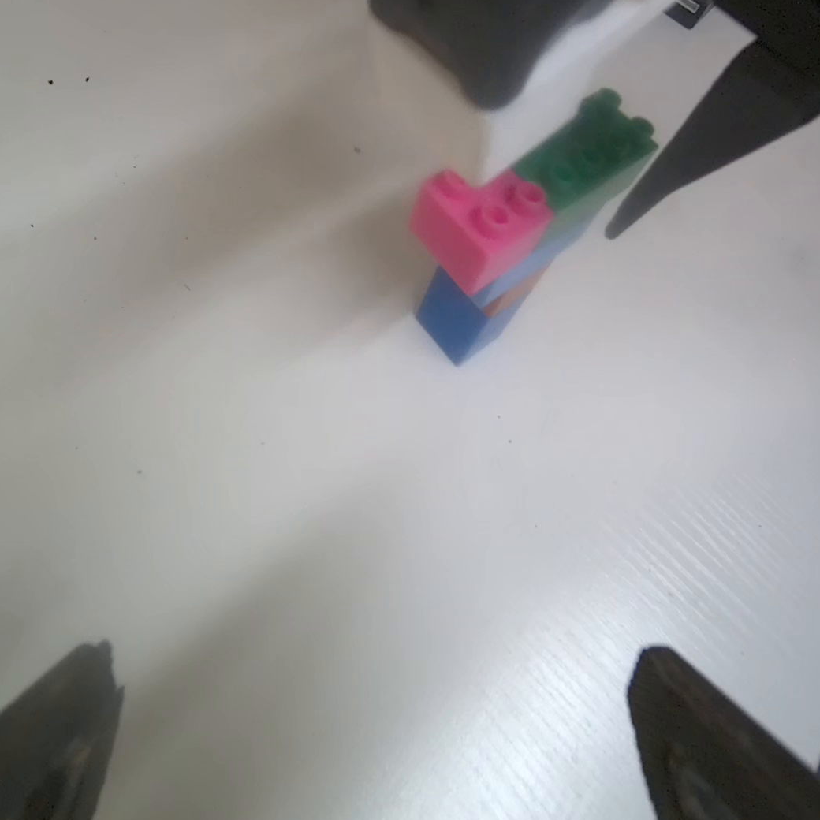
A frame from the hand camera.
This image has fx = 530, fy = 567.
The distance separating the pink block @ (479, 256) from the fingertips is 0.112 m.
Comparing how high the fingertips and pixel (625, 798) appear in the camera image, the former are higher.
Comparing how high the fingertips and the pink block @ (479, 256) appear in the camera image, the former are lower.
